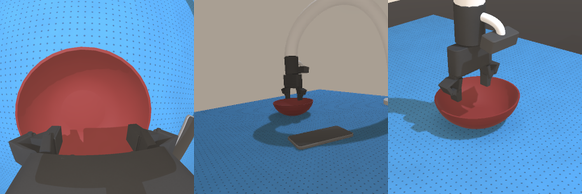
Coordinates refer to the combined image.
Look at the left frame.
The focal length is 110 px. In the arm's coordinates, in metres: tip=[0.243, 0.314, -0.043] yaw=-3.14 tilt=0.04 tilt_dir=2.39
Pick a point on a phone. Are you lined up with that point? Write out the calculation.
Phone: at (185, 135)
Spot straight below the gripper: (90, 114)
Gap right in the image: about 0.232 m
Gap up in the image: about -0.066 m
Image right, in the arm's axes = (cos(yaw), sin(yaw)) = (cos(-3.14), sin(-3.14)) = (-1.000, -0.002)
Image up, in the arm's axes = (-sin(yaw), cos(yaw)) = (0.002, -1.000)
Move = gap right * image right + gap up * image up = 0.232 * (-1.000, -0.002) + (-0.066) * (0.002, -1.000) = (-0.232, 0.066) m
New position = tip + move = (0.243, 0.314) + (-0.232, 0.066) = (0.011, 0.380) m
Length of the move = sqrt((-0.232)^2 + 0.066^2) = 0.241 m
Lined up (within 0.02 m)? 0.241 >= 0.02, so no
